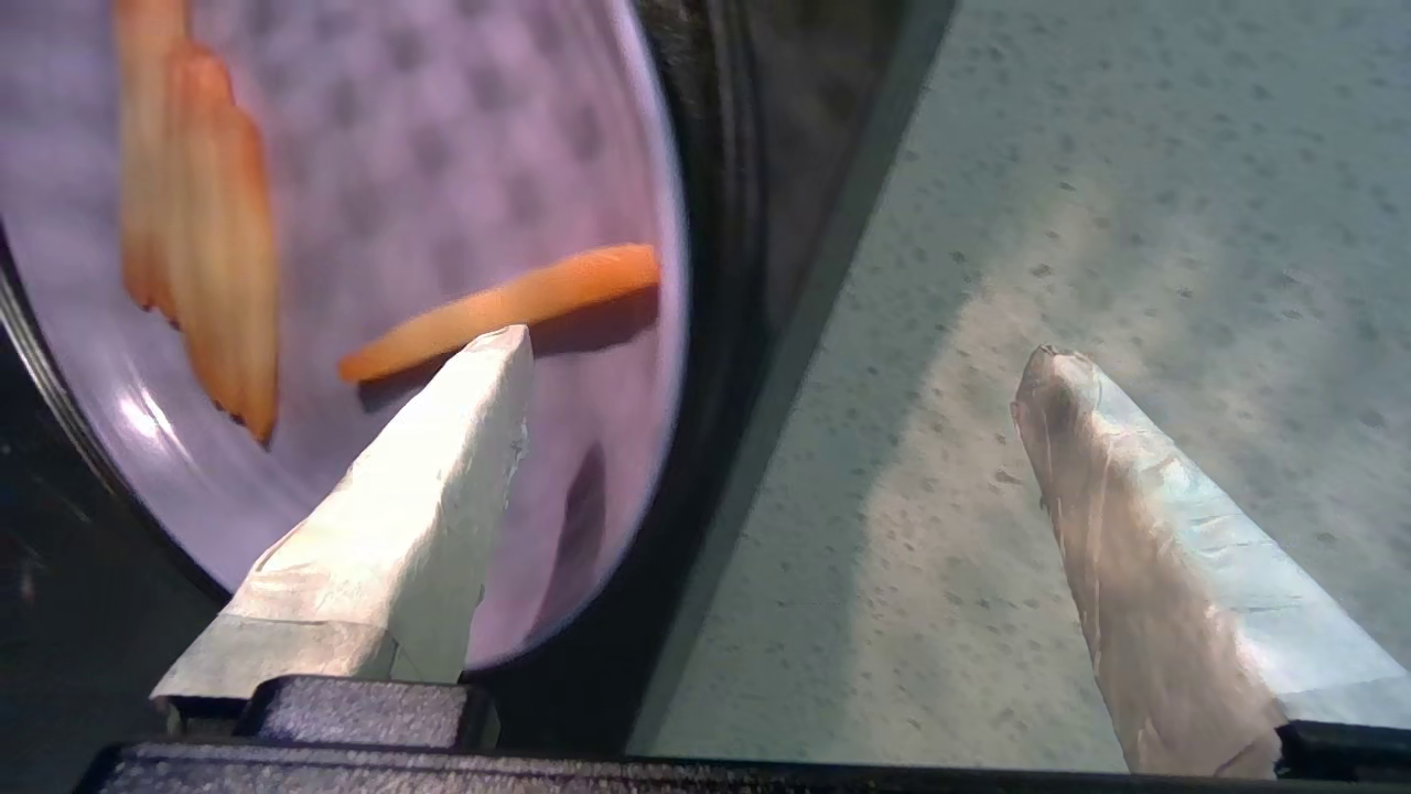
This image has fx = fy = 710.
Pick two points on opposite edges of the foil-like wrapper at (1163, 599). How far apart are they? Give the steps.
True span: about 2.9 cm
Edges: (1094, 670), (1246, 516)
Apparent span = sqrt((1246 - 1094)^2 + (670 - 516)^2) = 216 px
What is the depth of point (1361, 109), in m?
0.129
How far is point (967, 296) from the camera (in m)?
0.167
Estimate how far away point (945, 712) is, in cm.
19.7
